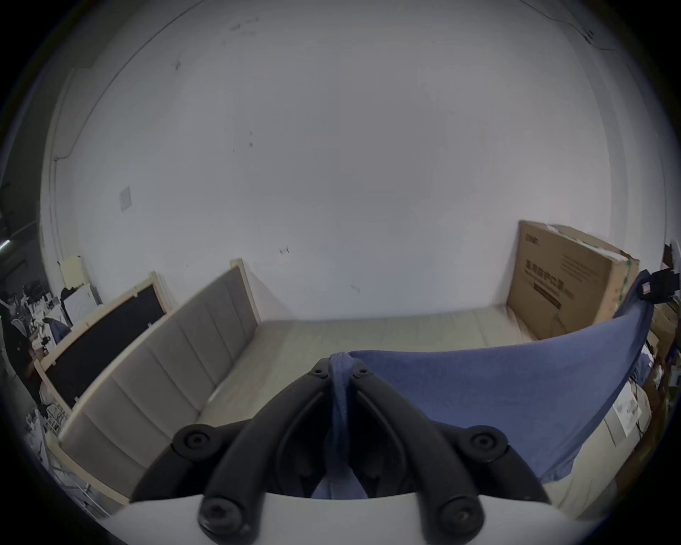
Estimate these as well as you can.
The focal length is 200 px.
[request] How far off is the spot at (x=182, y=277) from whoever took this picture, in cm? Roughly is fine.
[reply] 110 centimeters
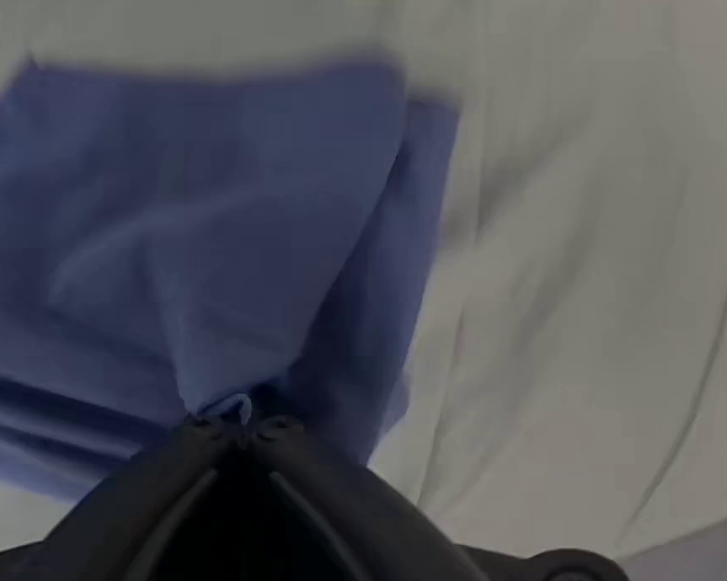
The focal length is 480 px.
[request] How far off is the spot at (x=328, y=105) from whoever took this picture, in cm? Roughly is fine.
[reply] 18 centimeters
